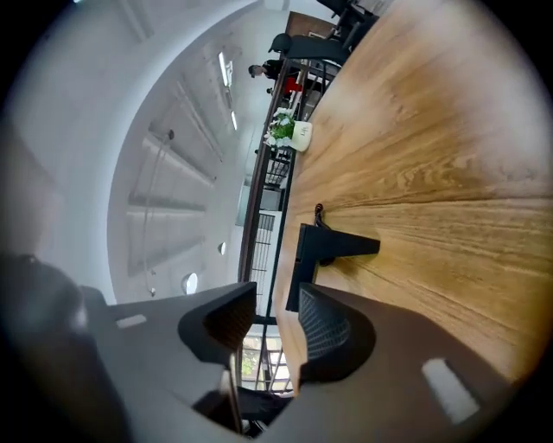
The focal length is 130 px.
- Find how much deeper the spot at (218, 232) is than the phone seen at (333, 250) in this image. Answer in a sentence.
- Compared with the phone seen at (333, 250), the spot at (218, 232) is farther from the lens by 534.0 cm.
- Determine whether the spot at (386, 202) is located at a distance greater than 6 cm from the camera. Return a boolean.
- true
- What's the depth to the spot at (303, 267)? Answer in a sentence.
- Along the camera's viewing axis, the spot at (303, 267) is 15.7 cm out.
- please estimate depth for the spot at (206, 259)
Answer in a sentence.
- The spot at (206, 259) lies at roughly 539.0 cm from the camera.
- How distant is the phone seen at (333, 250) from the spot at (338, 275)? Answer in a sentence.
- The estimated distance from the phone seen at (333, 250) to the spot at (338, 275) is 9.6 cm.
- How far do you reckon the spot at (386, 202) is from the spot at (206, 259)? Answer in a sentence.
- The spot at (386, 202) and the spot at (206, 259) are 648.8 cm apart.
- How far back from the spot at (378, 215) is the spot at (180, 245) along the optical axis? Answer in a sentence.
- The depth of the spot at (180, 245) exceeds that of the spot at (378, 215) by 364.4 cm.
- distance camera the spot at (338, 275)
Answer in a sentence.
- The photo places the spot at (338, 275) at a depth of 21.5 cm.
